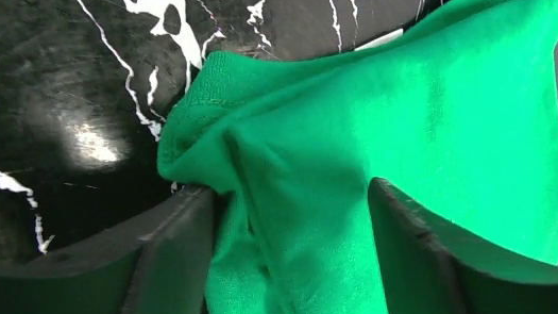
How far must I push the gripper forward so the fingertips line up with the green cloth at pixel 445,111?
3.9 cm
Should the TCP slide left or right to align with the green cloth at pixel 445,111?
Right
